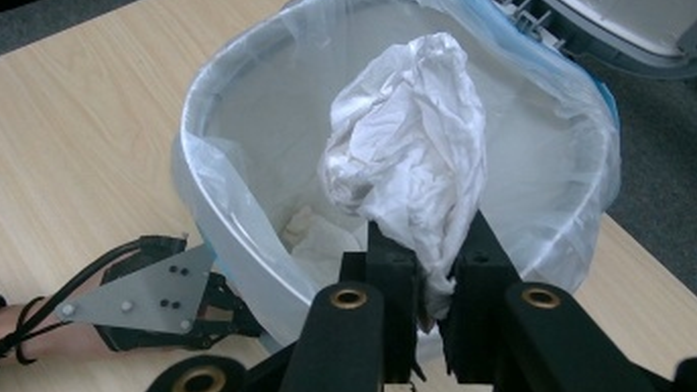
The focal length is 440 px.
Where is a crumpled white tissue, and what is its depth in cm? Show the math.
Position in the image: (409, 147)
Opposite edges: (325, 147), (483, 186)
Apparent size = sqrt((483 - 325)^2 + (186 - 147)^2) = 163 px
Actual size: about 3.8 cm
Distance = focal length * actual size / apparent size = 440 * 3.8 / 163 = 10.3 cm
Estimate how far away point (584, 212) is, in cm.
21.3
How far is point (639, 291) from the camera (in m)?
0.462
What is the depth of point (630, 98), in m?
1.392
